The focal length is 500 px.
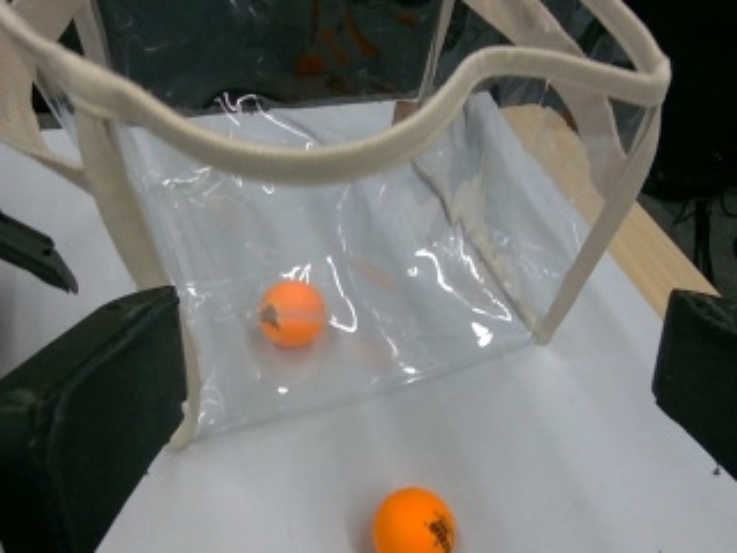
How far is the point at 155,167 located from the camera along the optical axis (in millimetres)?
385

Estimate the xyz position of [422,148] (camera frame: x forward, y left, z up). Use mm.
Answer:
(135, -15, 35)

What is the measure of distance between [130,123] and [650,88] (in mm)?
164

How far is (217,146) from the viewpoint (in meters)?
0.111

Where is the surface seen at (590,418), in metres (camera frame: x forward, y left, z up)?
(0.312, -0.140, -0.089)

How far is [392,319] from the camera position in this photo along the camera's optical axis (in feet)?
1.103

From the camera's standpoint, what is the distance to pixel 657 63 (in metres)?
0.177

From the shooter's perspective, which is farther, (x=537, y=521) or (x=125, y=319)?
(x=537, y=521)

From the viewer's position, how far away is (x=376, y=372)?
1.021 feet

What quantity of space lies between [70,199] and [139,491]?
0.219 metres

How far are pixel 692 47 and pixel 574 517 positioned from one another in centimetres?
135.5

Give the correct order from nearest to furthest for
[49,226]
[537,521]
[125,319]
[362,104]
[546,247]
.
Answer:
[125,319] < [537,521] < [49,226] < [546,247] < [362,104]

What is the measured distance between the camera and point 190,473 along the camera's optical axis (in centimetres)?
26.0

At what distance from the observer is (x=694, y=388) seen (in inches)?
3.32

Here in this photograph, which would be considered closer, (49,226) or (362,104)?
(49,226)

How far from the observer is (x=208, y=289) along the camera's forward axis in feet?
1.082

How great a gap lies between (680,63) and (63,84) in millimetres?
1506

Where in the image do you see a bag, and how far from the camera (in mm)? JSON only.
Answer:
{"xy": [351, 173], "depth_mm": 121}
